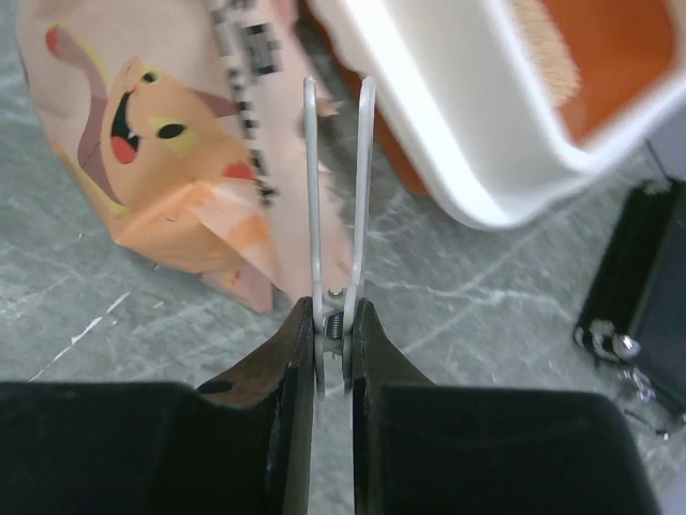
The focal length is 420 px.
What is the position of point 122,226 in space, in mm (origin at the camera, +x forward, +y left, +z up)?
(221, 121, 15)

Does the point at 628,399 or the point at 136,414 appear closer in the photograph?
the point at 136,414

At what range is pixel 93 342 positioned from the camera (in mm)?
273

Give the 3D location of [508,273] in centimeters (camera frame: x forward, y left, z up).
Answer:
(41.2, -15.4, -1.7)

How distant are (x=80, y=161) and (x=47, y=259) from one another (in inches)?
3.48

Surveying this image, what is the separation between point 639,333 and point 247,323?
1.175 ft

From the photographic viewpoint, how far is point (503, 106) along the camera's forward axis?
0.706 ft

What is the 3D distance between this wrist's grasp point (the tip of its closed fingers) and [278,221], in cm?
5.5

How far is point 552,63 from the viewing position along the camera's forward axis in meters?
0.395

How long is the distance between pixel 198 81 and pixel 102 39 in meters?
0.048

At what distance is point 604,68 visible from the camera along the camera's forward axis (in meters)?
0.386

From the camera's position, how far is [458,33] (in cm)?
21.0

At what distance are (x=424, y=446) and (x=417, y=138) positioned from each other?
230 millimetres

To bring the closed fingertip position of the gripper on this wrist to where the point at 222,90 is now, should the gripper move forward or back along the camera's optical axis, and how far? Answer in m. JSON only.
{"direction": "forward", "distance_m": 0.037}

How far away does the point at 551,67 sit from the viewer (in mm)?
395

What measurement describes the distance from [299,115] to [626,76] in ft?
1.089

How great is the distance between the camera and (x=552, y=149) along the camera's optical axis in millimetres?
209

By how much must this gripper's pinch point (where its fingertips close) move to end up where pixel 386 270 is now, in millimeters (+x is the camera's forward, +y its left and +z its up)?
(209, -35, 6)

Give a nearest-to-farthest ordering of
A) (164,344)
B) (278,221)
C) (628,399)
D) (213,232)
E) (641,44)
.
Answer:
1. (278,221)
2. (213,232)
3. (164,344)
4. (641,44)
5. (628,399)

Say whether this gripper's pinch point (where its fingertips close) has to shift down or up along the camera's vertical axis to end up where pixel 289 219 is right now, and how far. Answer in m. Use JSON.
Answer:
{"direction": "up", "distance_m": 0.034}

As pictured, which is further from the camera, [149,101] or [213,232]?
[213,232]

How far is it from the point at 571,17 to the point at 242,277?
0.380 m

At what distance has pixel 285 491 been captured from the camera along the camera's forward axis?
0.075m

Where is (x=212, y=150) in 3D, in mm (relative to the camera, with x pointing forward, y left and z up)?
(209, 69, 52)

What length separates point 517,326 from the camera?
16.40 inches

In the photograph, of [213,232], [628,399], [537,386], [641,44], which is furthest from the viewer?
[628,399]

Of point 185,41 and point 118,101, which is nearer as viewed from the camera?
point 185,41
